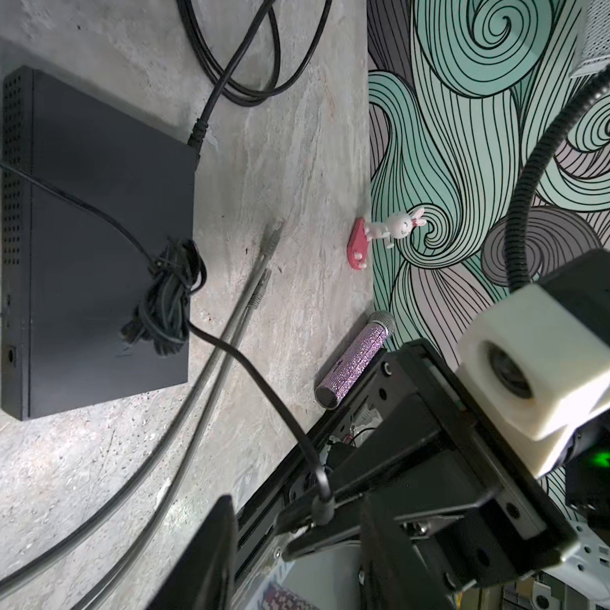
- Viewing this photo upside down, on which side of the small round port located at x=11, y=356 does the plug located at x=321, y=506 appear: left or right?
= left
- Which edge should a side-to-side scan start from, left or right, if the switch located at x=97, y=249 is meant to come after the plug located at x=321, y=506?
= right
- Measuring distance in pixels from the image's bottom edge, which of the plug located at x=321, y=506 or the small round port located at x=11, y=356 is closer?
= the plug
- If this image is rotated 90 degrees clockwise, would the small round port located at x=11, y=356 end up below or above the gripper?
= above
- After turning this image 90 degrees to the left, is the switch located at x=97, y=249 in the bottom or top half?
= bottom
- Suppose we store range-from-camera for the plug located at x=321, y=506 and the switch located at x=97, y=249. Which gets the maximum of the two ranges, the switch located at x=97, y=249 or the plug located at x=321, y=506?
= the switch
